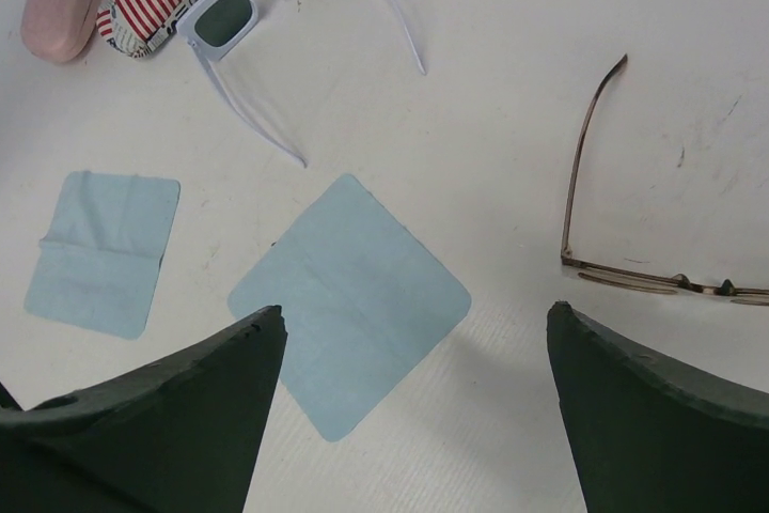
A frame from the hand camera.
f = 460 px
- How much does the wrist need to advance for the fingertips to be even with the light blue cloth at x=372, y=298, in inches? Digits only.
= 3.8
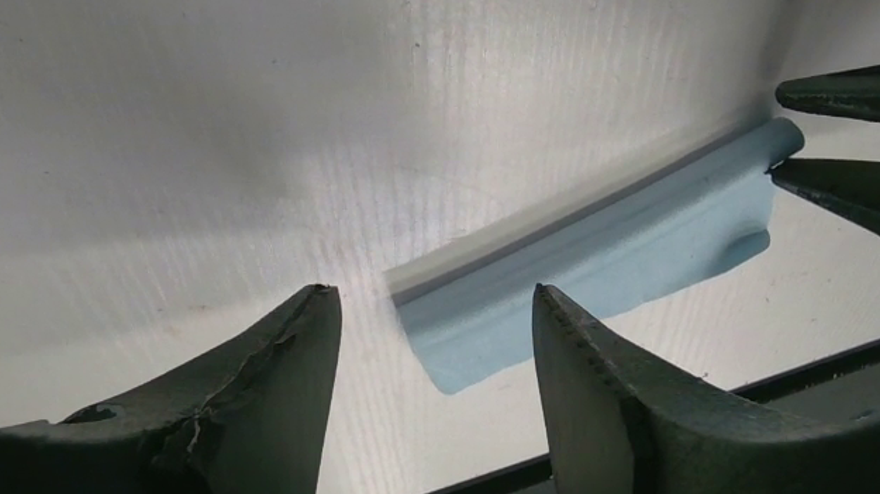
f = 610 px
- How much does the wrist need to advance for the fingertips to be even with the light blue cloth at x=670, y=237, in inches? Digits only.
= 2.3
